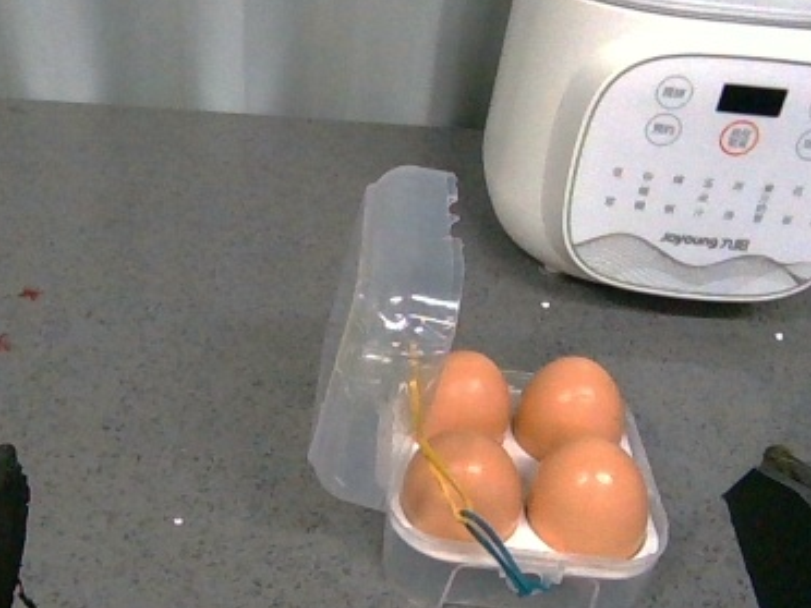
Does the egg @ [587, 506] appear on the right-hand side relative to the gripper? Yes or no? yes
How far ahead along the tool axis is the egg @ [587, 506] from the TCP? Looks like 137 millimetres.
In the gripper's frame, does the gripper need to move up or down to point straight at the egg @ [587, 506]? The gripper should go down.
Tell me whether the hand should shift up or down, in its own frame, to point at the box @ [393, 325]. You'd move down.
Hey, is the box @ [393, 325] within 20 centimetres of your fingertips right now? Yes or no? yes
